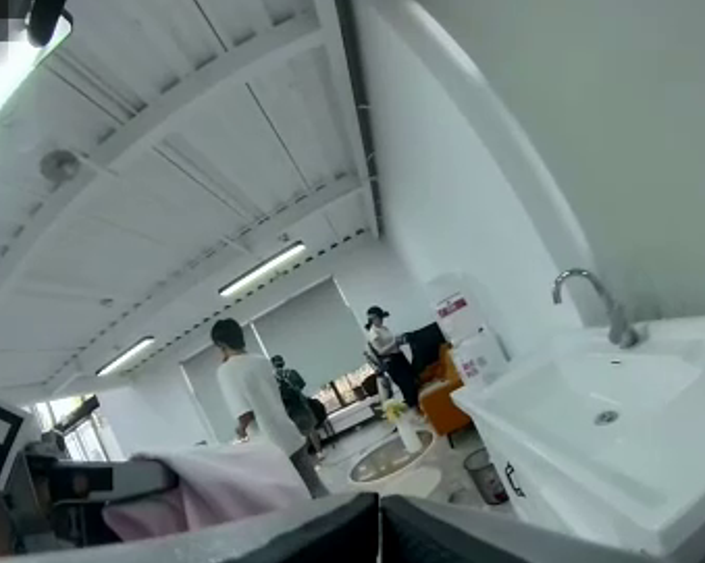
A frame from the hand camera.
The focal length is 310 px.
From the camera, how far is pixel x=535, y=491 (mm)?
580mm.

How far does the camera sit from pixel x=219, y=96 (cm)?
Approximately 168.5cm.

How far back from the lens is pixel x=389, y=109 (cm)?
Its depth is about 196.3cm.

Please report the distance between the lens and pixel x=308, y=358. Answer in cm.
It's about 503.7cm away.

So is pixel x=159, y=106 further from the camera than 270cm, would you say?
No

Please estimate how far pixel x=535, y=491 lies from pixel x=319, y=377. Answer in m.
About 4.616m.

